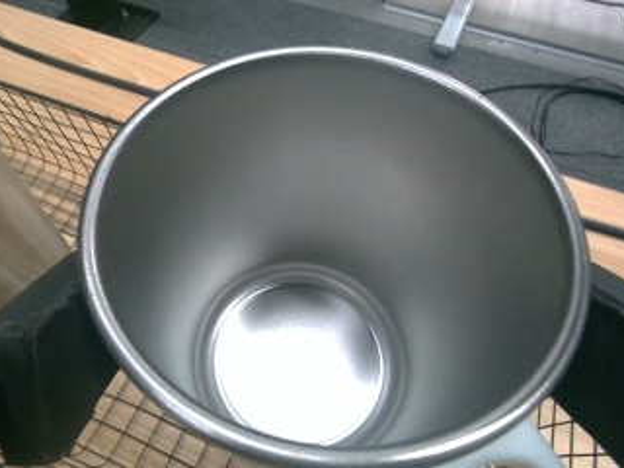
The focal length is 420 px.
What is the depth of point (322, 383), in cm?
11.4
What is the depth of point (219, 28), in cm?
142.7
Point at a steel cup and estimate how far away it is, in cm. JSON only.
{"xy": [326, 242], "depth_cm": 12.2}
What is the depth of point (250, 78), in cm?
8.9
